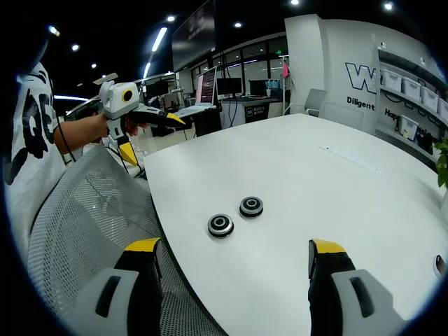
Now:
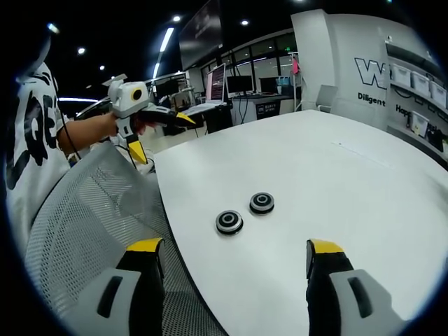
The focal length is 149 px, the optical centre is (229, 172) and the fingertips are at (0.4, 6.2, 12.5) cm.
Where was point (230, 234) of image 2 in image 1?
[221, 236]
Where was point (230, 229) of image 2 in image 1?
[221, 232]
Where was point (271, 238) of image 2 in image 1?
[261, 240]
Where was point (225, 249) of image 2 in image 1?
[217, 251]
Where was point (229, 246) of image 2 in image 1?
[220, 248]
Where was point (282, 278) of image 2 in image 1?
[273, 279]
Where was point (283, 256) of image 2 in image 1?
[273, 257]
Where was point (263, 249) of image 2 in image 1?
[254, 251]
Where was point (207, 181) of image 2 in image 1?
[197, 185]
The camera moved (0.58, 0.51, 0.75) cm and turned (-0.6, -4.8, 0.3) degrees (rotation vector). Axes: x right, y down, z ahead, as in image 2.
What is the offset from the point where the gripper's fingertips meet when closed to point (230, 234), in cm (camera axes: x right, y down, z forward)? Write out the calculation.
Match in image 1: (221, 236)
Lens distortion: small
Without the rotation = (221, 236) rotated by (0.6, 4.8, -0.3) degrees = (234, 234)
Parallax in x = 234 − 230 = 4 px, too small to triangulate
Estimated depth ≈ 21.6 cm
Right of the camera ≈ 0.2 cm
Down from the camera ≈ 9.6 cm
From the fingertips = (right, down, depth) − fingertips = (0.2, 9.6, 21.6) − (0.4, 6.2, 12.5) = (-0.2, 3.4, 9.1) cm
Between the fingers? no
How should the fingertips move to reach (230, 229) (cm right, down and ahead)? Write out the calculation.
Match in image 1: (221, 232)
Lens distortion: small
Without the rotation = (221, 232) rotated by (0.6, 4.8, -0.3) degrees = (234, 230)
Parallax in x = 234 − 230 = 4 px, too small to triangulate
Estimated depth ≈ 21.1 cm
Right of the camera ≈ 0.1 cm
Down from the camera ≈ 8.7 cm
From the fingertips = (right, down, depth) − fingertips = (0.1, 8.7, 21.1) − (0.4, 6.2, 12.5) = (-0.3, 2.5, 8.6) cm
Between the fingers? no
